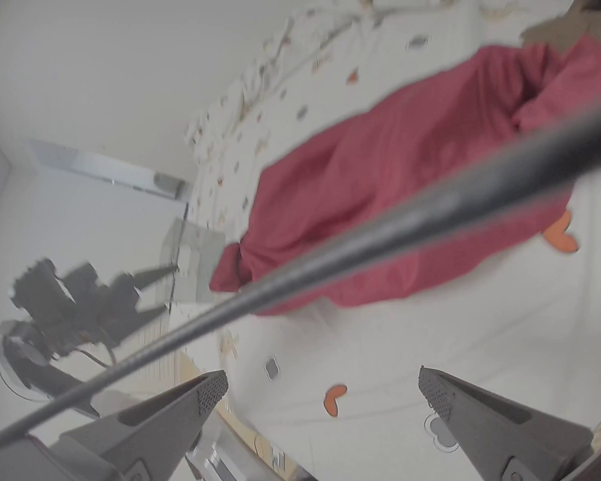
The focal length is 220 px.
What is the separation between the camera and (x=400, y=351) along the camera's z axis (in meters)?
0.184

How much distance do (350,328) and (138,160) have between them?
2.502 meters

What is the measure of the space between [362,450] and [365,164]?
0.308 metres

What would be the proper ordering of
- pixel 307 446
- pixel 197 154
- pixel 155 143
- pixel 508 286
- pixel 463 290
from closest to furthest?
1. pixel 508 286
2. pixel 463 290
3. pixel 307 446
4. pixel 197 154
5. pixel 155 143

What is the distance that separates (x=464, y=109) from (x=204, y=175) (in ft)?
4.038

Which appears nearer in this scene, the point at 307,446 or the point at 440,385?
the point at 440,385

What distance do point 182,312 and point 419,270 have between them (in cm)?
97.4

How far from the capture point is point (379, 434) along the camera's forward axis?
0.549 ft

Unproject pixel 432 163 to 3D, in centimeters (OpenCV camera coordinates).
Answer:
(9.7, -6.0, 14.2)

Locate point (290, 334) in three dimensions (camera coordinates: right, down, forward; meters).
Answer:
(-0.018, 0.144, 0.317)

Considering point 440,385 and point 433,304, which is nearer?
point 440,385

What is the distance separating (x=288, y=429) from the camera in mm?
267

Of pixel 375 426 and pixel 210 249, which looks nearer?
pixel 375 426

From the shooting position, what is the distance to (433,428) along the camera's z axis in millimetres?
132

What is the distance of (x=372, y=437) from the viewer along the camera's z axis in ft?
0.562

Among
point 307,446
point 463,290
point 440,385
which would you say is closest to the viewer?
point 440,385

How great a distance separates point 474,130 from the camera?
0.437 ft

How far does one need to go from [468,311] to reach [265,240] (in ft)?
0.878

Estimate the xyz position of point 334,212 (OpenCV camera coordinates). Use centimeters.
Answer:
(3.4, -2.8, 21.5)

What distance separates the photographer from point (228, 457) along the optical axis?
0.292m

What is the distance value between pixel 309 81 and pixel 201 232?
0.492 meters

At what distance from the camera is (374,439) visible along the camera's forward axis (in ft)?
0.553

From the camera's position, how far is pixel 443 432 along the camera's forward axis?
0.123 meters
